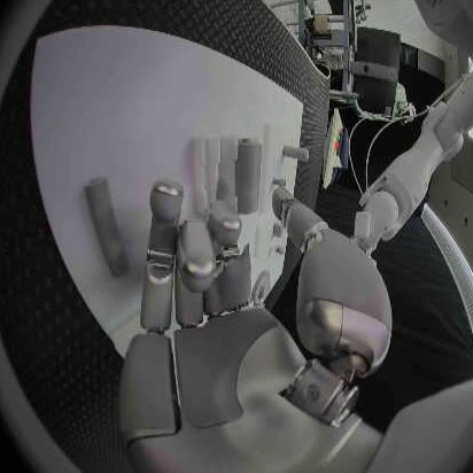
- Determine the physical width of the grey rounded block located at (249, 152).
- 1.0 inches
- Tell me the distance from the camera to the grey rounded block located at (249, 152).
- 5.5 inches
